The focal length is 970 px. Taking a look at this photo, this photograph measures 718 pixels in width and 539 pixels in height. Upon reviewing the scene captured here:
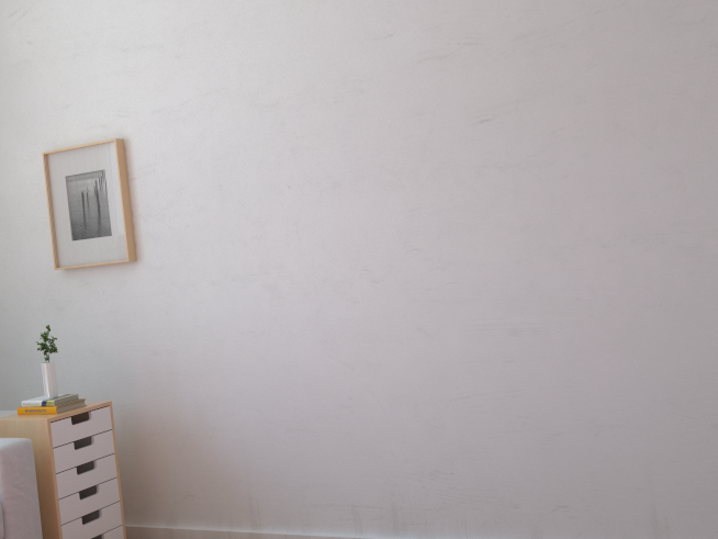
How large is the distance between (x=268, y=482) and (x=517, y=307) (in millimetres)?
1279

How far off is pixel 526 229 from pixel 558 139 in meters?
0.32

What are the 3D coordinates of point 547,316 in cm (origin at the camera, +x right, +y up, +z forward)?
(64, -16, 333)

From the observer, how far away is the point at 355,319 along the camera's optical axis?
368 centimetres

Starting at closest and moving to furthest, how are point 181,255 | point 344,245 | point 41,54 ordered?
point 344,245
point 181,255
point 41,54

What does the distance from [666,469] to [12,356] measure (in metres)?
2.95

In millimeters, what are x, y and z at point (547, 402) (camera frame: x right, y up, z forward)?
(645, -454, 3352)

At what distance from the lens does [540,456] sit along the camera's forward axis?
338cm

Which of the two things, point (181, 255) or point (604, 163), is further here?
point (181, 255)

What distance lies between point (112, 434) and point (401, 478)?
1.20m

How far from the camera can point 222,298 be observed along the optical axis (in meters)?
3.96

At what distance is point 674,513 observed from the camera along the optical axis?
3.18 metres

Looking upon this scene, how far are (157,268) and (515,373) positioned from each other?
1603 millimetres

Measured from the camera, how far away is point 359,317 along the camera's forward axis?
3.67 m

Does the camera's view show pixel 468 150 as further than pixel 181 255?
No

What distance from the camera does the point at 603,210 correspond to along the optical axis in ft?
10.5

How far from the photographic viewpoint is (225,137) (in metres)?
3.89

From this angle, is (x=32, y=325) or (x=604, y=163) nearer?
(x=604, y=163)

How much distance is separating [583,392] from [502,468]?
41 centimetres

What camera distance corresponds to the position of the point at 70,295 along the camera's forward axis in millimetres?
4348

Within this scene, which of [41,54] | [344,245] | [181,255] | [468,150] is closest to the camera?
[468,150]

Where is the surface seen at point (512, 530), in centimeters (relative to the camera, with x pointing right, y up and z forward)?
(54, -91, 345)

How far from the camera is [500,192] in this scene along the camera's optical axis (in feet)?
11.1
